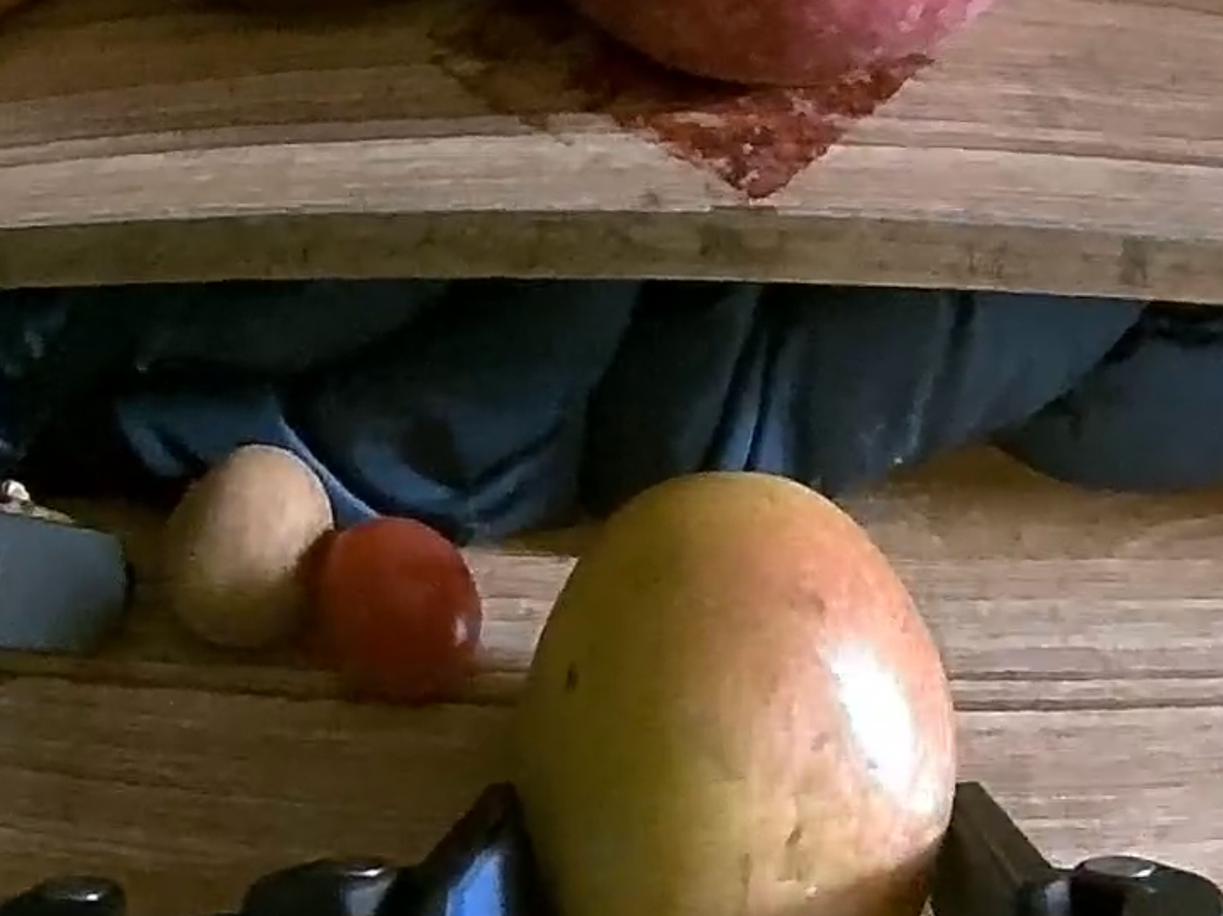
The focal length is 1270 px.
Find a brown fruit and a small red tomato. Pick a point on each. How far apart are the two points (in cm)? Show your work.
Brown fruit: pixel (737, 730), depth ≈ 12.2 cm
Small red tomato: pixel (397, 592), depth ≈ 17.1 cm
Difference across the image ≈ 4.8 cm
Depth difference = 17.1 - 12.2 = 4.9 cm
Total distance = √(difference across the image² + depth difference²) = √(4.8² + 4.9²) = 6.9 cm
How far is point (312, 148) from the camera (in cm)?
15.4
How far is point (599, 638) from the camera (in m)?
0.127
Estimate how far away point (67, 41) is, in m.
0.171
